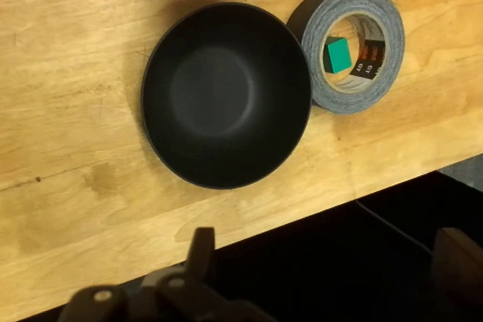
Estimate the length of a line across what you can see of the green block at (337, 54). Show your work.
True size: about 3.6 cm
Endpoints: (337, 38), (337, 73)
Size in the image = 73 - 38 = 35 px
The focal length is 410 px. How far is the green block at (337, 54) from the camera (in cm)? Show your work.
Distance from the camera = focal length * true size / size in the image = 410 * 3.6 / 35 = 42.2 cm
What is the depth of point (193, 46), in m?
0.408
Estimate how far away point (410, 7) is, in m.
0.488
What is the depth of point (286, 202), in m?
0.526
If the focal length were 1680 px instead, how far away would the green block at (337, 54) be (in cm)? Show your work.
Distance from the camera = focal length * true size / size in the image = 1680 * 3.6 / 35 = 172.8 cm
